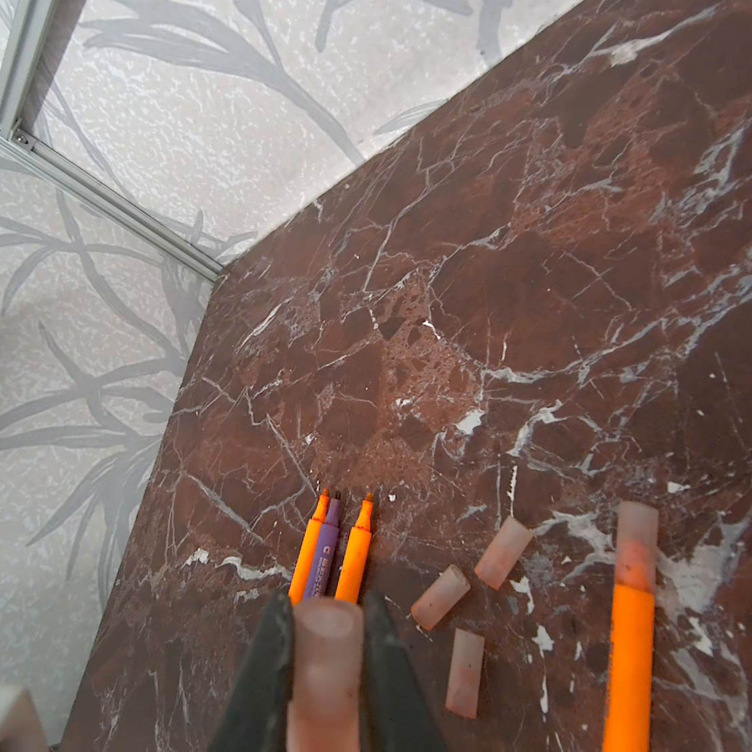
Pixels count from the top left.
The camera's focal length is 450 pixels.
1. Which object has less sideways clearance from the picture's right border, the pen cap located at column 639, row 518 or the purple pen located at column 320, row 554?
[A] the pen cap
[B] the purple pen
A
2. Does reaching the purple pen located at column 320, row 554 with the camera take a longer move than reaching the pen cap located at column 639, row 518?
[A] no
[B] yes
B
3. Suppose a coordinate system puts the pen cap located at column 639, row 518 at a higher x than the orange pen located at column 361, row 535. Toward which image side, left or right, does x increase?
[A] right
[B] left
A
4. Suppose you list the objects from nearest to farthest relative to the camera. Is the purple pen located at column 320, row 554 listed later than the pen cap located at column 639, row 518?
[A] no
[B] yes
B
